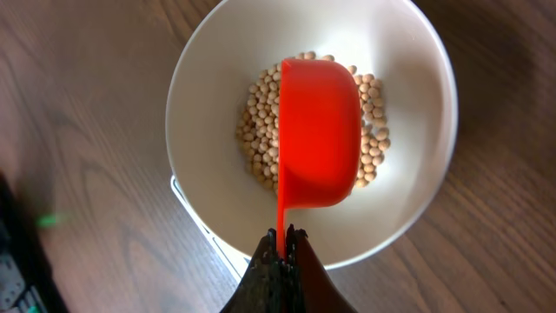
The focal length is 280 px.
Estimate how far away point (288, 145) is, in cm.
9.0
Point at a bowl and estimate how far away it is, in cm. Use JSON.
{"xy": [377, 34], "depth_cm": 15.9}
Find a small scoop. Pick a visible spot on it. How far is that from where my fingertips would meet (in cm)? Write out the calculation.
Where the fingertips would meet: pixel (274, 258), depth ≈ 9.5 cm
Small scoop: pixel (319, 95), depth ≈ 9.5 cm
Forward = object depth − fingertip depth = 9.5 − 9.5 = 0.0 cm
Right of the fingertips ≈ 1.5 cm
Down from the fingertips ≈ -5.5 cm
Straight-line distance = √(forward² + right² + down²) = √(0.0² + 1.5² + (-5.5)²) = 5.7 cm
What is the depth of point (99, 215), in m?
0.362
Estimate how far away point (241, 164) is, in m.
0.222
